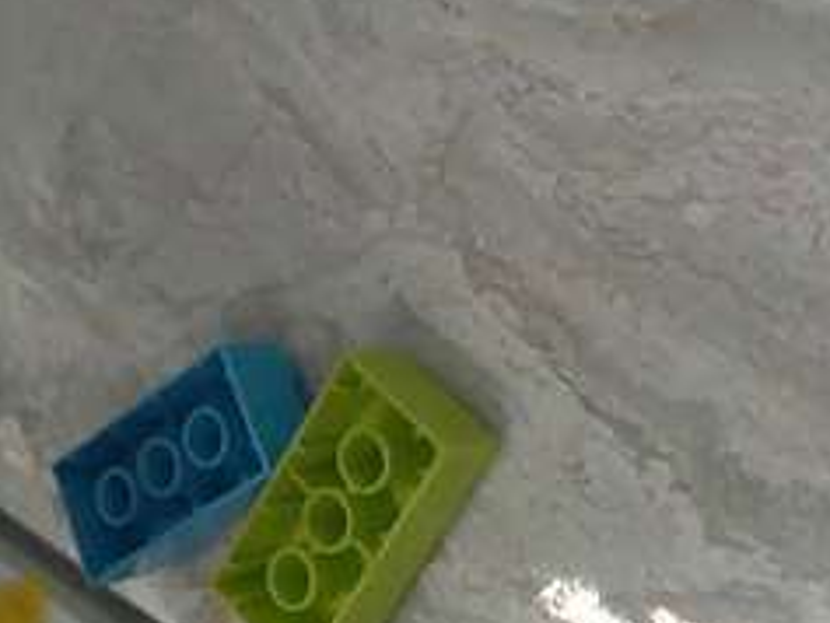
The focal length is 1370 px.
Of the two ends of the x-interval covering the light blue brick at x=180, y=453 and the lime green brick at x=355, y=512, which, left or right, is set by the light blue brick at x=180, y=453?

left

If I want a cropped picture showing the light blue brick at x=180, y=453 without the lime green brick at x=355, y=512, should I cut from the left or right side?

right

